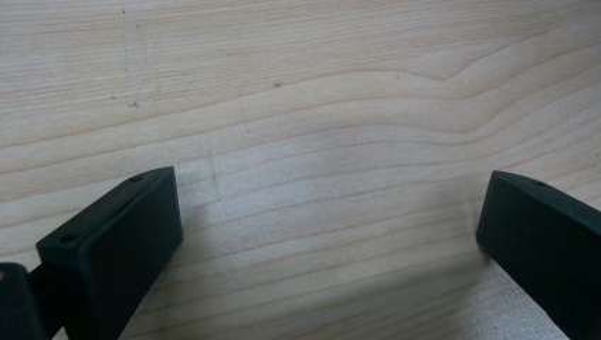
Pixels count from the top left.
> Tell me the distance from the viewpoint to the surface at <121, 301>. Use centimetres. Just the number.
6.2
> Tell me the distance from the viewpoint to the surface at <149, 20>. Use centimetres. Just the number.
13.7
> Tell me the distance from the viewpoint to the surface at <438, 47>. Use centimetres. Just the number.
13.2
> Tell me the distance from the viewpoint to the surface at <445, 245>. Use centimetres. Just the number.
9.8
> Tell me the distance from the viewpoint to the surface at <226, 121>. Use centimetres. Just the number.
11.6
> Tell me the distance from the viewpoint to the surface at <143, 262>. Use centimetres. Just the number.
6.9
